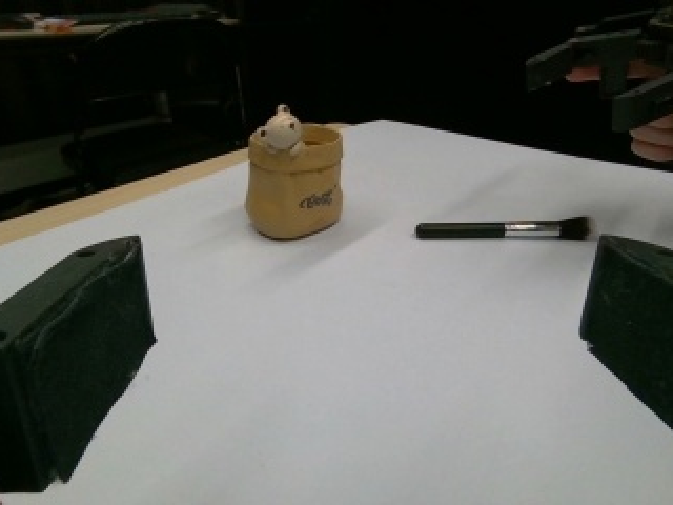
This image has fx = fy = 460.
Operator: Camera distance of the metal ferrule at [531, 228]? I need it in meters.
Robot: Depth: 0.386 meters.
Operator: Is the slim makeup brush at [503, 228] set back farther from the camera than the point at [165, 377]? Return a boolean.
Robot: True
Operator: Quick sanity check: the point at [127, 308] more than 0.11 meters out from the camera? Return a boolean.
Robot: False
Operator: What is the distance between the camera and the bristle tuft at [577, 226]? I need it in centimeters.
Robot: 38.2 centimeters, roughly.
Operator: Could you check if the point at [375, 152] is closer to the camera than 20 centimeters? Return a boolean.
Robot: False
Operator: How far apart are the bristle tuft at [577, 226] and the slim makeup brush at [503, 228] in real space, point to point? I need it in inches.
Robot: Best guess: 2.4 inches.
